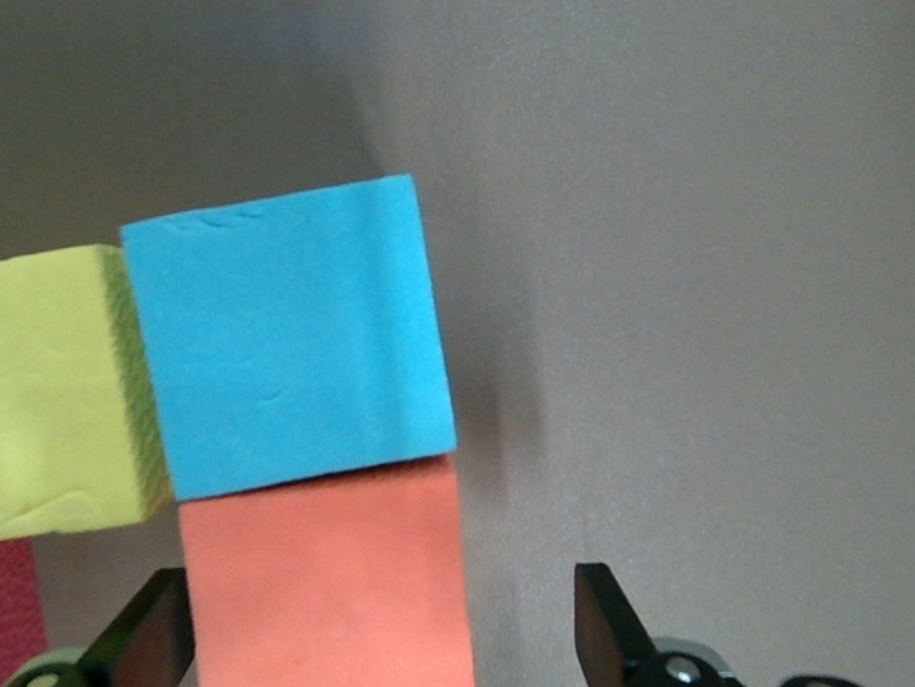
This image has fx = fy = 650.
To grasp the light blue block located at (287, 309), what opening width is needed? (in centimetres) 6.0 centimetres
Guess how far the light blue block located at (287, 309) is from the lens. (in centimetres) 13.4 centimetres
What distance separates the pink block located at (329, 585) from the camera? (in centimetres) 13.8 centimetres
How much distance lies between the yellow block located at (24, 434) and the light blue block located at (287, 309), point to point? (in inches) 2.4 inches
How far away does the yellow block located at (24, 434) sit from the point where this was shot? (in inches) 5.2 inches
